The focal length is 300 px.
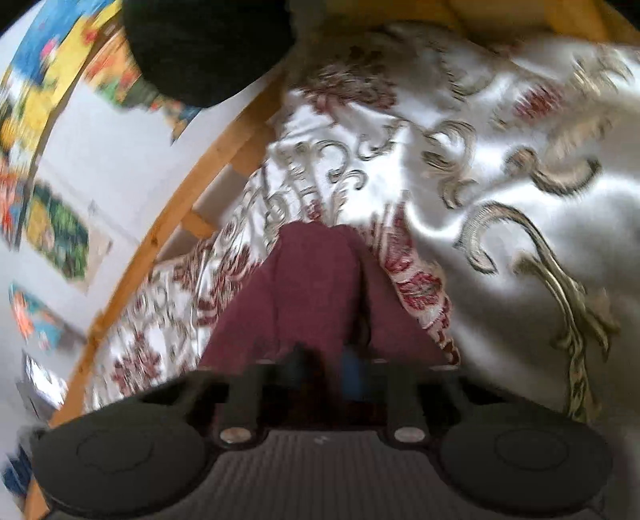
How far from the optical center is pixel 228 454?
0.161 ft

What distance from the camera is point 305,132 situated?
370 mm

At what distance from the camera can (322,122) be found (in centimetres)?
34.5

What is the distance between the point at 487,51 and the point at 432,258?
20.7 cm

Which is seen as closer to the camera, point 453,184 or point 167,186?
point 453,184

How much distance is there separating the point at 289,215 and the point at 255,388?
1.125 feet

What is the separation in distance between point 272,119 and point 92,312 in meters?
0.866

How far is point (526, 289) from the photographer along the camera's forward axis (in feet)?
0.279

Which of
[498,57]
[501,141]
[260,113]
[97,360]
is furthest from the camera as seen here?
[97,360]

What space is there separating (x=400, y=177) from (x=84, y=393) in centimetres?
93.1

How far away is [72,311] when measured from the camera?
78.1 cm

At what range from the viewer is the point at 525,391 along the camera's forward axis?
8.8 centimetres

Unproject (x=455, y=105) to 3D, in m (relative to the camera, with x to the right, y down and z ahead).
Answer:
(0.114, -0.148, 0.204)

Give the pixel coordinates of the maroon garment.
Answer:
[311,288]

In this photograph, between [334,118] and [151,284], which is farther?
[151,284]

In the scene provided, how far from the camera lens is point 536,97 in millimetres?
118

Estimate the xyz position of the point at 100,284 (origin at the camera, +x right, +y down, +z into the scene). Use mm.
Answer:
(-710, 19, 749)

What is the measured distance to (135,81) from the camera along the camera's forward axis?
0.481 m
